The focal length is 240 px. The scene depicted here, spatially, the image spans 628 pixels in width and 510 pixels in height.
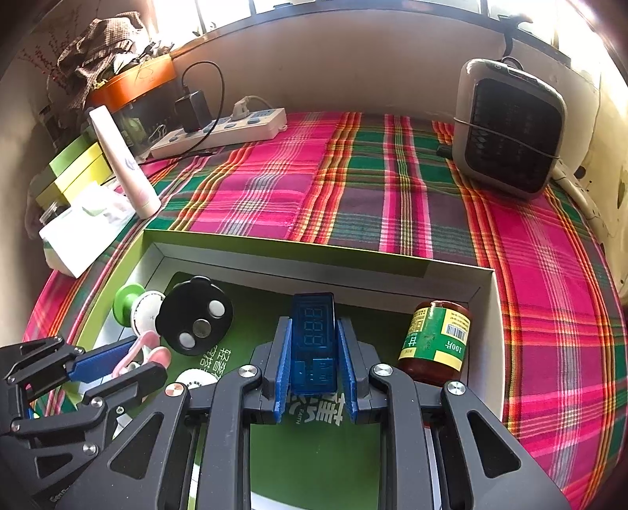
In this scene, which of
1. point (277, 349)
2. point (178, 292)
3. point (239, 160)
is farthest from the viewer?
point (239, 160)

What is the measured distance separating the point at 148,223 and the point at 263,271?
17.2cm

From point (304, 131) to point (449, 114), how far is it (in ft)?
0.812

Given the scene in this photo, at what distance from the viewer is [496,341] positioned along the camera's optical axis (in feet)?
0.269

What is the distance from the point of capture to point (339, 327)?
0.110 metres

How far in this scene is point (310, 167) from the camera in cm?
24.5

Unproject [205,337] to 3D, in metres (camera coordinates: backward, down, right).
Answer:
(-0.122, 0.046, -0.061)

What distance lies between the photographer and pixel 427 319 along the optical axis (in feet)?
0.316

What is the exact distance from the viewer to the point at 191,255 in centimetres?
16.5

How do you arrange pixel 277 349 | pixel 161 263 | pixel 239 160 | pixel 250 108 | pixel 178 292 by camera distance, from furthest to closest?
pixel 250 108, pixel 239 160, pixel 161 263, pixel 178 292, pixel 277 349

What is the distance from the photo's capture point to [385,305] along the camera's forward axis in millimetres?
132

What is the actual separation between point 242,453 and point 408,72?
1.512ft

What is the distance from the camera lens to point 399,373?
0.074 m

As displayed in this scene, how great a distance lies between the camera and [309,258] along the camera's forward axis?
0.432ft

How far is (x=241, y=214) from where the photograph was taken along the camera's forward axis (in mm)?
208

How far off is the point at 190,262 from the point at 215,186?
10.9 cm

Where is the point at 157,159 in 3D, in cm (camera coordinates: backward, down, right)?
(-36.0, -18.2, -29.0)

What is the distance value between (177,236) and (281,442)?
147 millimetres

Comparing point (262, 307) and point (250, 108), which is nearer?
point (262, 307)

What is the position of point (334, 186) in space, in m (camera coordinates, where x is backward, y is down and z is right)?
(-0.217, -0.063, 0.019)

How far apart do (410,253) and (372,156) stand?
0.140 m

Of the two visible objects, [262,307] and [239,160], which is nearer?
[262,307]

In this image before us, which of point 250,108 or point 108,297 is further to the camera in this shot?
point 250,108
